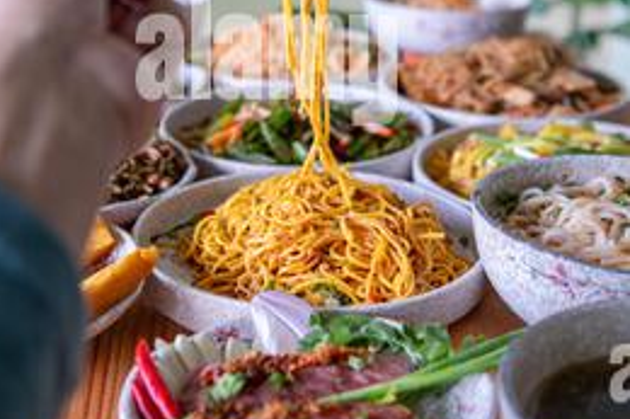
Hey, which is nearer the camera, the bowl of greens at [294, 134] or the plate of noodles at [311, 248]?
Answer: the plate of noodles
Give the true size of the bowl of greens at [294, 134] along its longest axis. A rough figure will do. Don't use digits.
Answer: eight inches
